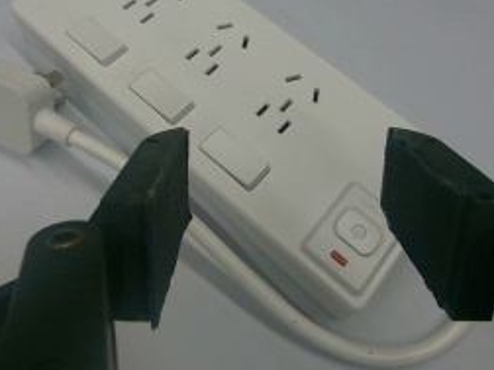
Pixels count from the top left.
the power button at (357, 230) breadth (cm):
1.8
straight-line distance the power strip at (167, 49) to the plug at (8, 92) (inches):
2.8
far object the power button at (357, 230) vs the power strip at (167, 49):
power strip
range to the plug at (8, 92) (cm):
17.5
